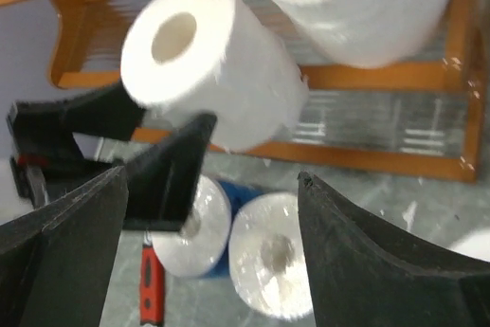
Q: My fingers vs the plain white roll at (266, 249): how far apart, left to right? Use a full sentence.
A: The left/right displacement of the plain white roll at (266, 249) relative to the tool tip is 4.3 cm to the right.
Q: How far is it, along the gripper's heading, from the fingertips to the plain white roll at (266, 249)? Use a full sentence.
A: In the pointing direction, the distance still to close between the jaws and the plain white roll at (266, 249) is 7.6 cm.
